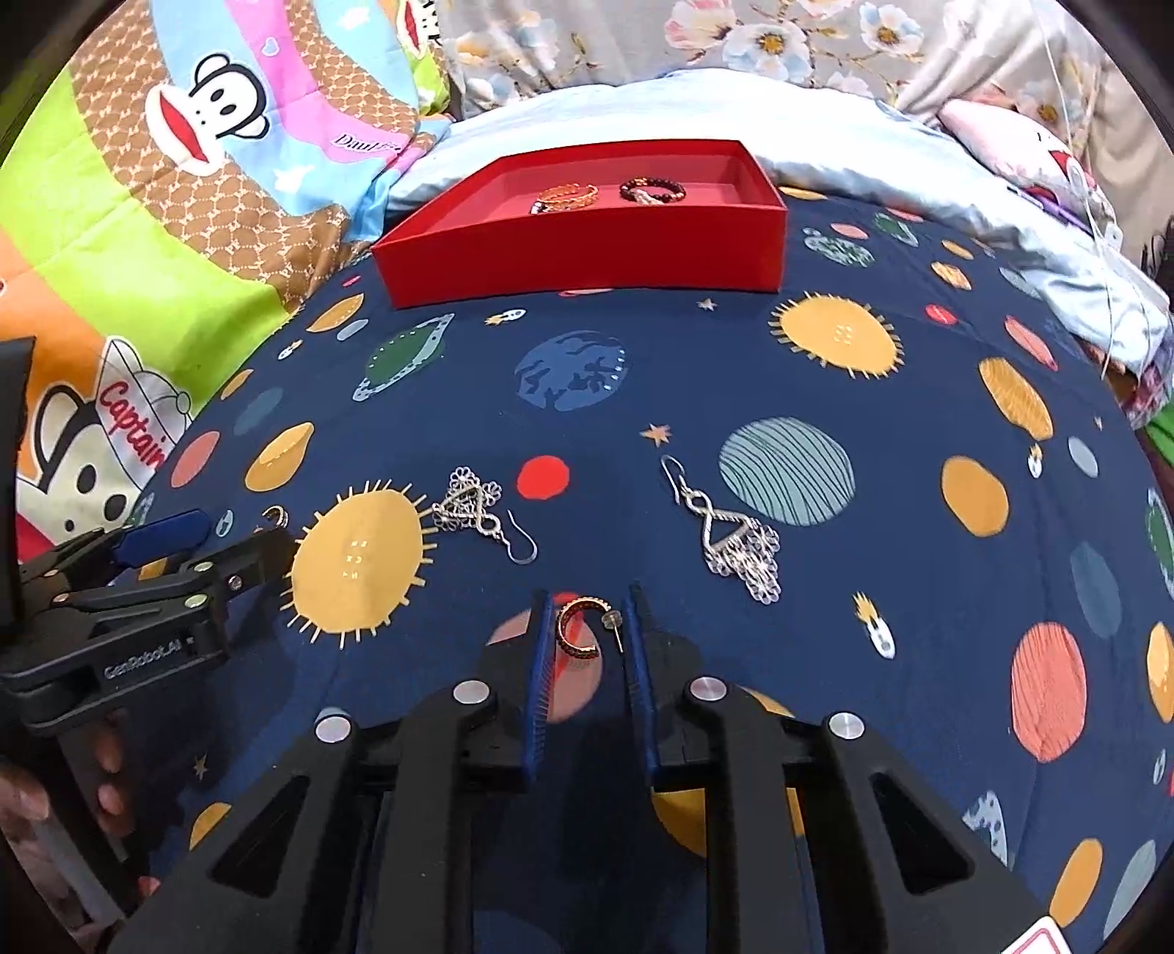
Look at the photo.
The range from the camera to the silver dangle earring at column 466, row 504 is 160 millimetres.
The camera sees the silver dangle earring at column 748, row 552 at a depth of 132 millimetres.
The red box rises 50 millimetres from the bed.
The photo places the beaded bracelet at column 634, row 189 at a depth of 356 millimetres.
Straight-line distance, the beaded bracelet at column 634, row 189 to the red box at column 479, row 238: 225 millimetres.
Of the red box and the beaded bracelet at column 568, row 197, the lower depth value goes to the red box.
